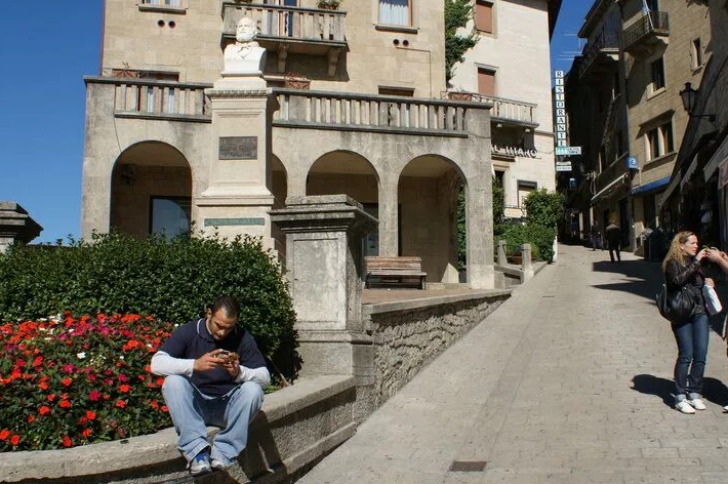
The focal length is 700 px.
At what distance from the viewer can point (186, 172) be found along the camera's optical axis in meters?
19.1

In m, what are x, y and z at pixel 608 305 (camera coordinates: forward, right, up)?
(13.86, 4.89, -1.26)

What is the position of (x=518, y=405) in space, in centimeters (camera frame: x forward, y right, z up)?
(710, 158, -168)

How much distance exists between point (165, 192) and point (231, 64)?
9.72 metres

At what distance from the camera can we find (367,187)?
20.3 m

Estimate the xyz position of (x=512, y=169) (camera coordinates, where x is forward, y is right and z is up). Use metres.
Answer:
(35.65, 7.53, 3.66)

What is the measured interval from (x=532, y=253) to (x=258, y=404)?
23.3 meters

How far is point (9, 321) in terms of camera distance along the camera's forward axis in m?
6.21

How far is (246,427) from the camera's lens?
171 inches

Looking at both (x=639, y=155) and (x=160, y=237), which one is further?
(x=639, y=155)

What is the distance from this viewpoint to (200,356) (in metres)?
4.54

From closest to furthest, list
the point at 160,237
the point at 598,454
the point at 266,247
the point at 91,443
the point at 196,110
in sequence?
1. the point at 91,443
2. the point at 598,454
3. the point at 160,237
4. the point at 266,247
5. the point at 196,110

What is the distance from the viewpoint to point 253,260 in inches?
255

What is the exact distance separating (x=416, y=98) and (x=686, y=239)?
11.5 meters

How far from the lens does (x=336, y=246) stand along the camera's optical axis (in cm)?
700

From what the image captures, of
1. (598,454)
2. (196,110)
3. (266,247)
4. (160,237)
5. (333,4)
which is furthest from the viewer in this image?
(333,4)

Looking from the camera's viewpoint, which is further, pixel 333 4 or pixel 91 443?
pixel 333 4

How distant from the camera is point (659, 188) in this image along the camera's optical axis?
107 ft

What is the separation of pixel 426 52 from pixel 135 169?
960 centimetres

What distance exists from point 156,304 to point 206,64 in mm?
16002

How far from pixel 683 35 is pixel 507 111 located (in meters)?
8.59

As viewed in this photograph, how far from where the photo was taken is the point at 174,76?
2073 centimetres

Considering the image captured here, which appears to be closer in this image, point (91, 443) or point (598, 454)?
point (91, 443)
